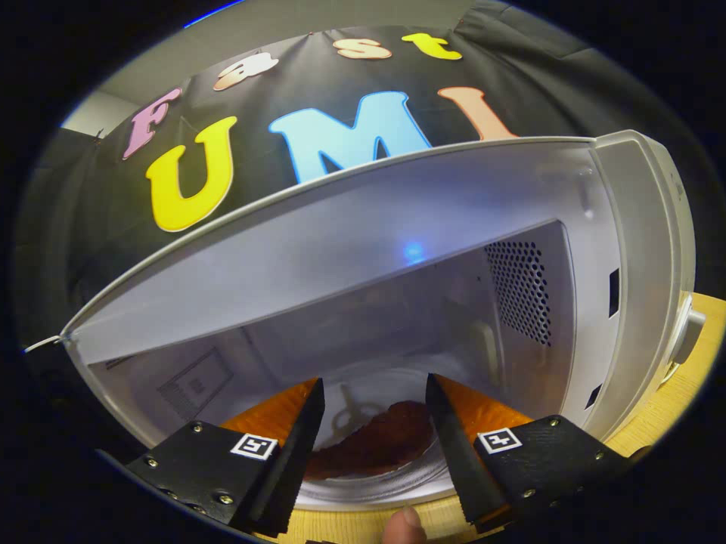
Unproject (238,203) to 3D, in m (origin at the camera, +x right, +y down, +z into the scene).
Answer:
(-0.264, -0.168, 0.462)

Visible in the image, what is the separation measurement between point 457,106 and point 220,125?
62.2cm

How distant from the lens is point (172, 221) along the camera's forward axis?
45.5cm

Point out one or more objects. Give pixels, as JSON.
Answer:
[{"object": "microwave", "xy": [367, 249]}, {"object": "knob", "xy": [690, 326]}, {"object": "wooden table", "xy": [684, 393]}, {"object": "turntable plate", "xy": [367, 486]}, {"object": "food", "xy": [382, 446]}]

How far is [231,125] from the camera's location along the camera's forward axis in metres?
0.46

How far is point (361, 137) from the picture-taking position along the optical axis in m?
0.46

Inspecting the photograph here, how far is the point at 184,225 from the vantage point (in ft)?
1.50

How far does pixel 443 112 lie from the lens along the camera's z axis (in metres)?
0.47

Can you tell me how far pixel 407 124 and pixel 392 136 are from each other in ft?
0.20

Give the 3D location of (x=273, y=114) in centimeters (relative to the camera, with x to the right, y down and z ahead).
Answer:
(-22.5, -44.7, 46.2)

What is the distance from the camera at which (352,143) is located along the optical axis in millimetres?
460

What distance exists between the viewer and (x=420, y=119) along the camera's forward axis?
0.46 metres

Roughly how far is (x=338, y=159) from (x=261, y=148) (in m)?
0.19

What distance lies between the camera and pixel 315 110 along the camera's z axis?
1.512 ft

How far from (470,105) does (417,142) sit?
0.846 ft
